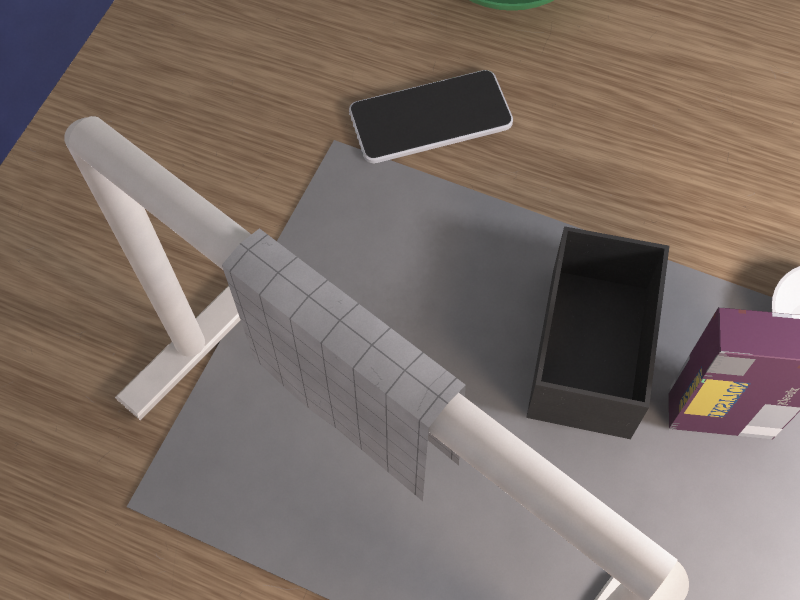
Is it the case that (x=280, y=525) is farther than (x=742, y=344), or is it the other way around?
(x=280, y=525)

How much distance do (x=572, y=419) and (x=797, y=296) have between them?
250 mm

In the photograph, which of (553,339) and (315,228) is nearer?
(553,339)

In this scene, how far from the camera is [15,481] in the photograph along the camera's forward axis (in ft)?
2.89

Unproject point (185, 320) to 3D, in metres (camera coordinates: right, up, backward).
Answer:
(-0.182, -0.017, -0.858)

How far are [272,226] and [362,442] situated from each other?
1.293ft

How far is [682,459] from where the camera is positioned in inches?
34.54

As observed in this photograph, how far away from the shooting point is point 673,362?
3.011ft

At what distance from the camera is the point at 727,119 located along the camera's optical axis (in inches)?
40.90

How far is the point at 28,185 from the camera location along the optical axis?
3.341 feet

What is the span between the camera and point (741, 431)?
875mm

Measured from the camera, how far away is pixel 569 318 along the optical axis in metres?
0.94

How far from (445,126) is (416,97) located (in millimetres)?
47

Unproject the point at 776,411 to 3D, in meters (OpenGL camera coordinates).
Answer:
(0.307, -0.091, -0.826)

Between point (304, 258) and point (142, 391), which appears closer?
point (142, 391)

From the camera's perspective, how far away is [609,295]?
0.94 metres

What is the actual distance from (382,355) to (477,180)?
49.6 centimetres
